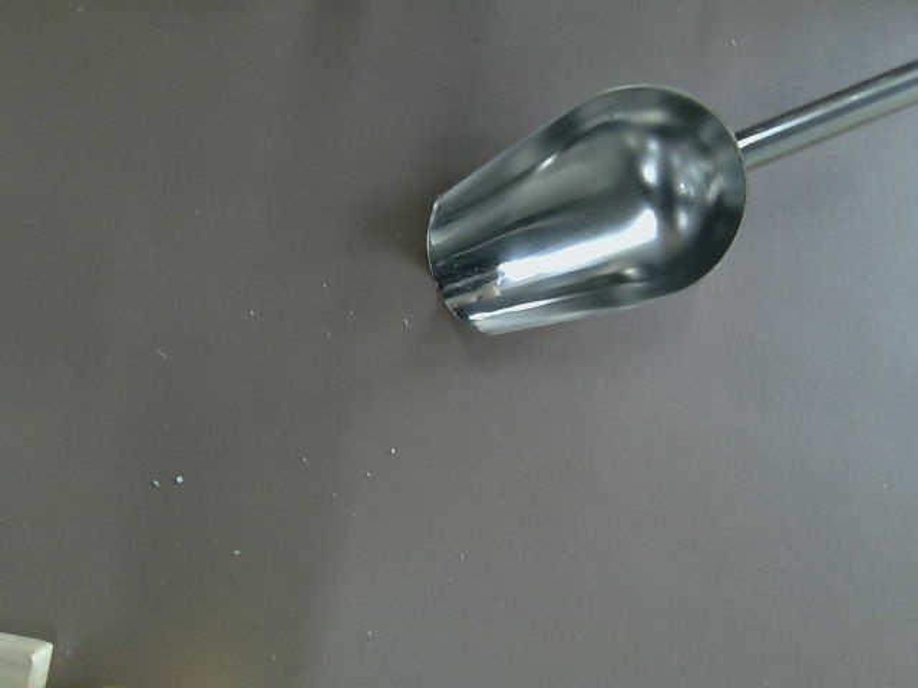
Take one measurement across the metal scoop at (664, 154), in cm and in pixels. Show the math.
Actual size: about 8.8 cm
Edge pixels: (624, 88), (723, 253)
Apparent size = sqrt((723 - 624)^2 + (253 - 88)^2) = 192 px
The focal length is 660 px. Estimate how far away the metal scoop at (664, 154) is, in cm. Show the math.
Depth = focal length * actual size / apparent size = 660 * 8.8 / 192 = 30.3 cm
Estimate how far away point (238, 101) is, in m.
0.332
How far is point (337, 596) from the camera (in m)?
0.322
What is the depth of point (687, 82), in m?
0.348
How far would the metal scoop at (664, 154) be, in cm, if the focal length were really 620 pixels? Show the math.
Depth = focal length * actual size / apparent size = 620 * 8.8 / 192 = 28.4 cm
